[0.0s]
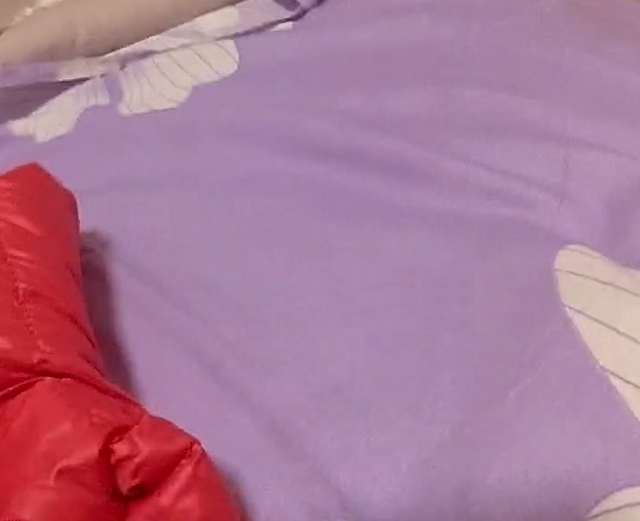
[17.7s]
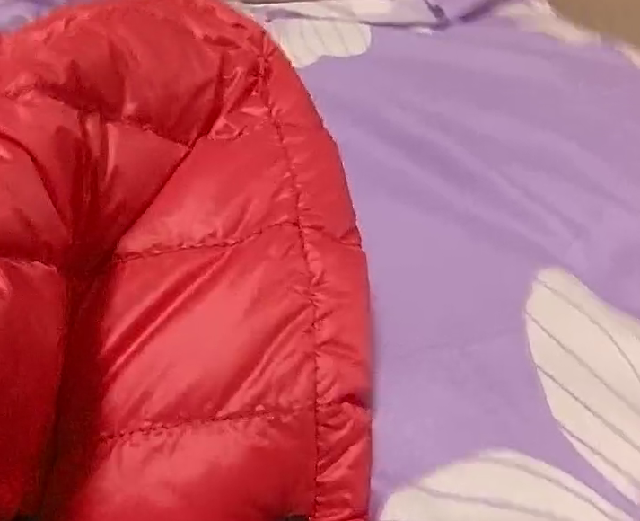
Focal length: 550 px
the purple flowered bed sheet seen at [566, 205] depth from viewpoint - 226 mm
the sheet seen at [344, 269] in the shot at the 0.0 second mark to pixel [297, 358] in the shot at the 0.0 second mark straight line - 38 mm
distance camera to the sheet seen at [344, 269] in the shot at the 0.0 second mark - 175 mm
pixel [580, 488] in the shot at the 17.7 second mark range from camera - 125 mm
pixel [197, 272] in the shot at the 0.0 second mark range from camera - 188 mm
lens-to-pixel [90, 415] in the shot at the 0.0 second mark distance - 106 mm
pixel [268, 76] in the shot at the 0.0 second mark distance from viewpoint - 313 mm
